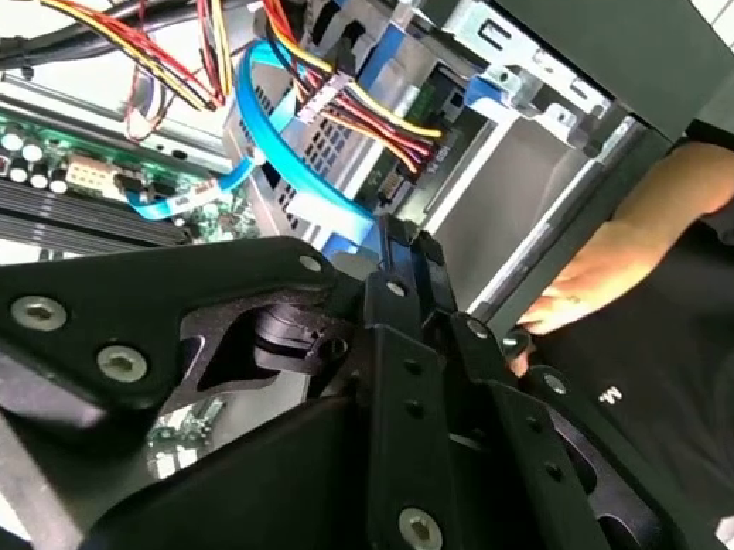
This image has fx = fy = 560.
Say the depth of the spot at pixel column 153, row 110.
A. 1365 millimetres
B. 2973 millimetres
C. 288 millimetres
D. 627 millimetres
C
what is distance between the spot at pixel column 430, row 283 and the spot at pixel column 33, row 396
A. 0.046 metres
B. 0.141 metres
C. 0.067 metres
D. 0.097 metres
D
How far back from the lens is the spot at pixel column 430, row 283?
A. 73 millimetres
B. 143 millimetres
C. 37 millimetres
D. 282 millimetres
B
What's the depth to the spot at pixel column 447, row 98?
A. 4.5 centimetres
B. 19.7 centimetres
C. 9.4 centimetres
B
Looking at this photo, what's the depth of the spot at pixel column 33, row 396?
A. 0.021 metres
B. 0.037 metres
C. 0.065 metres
C
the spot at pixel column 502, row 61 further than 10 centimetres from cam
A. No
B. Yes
B
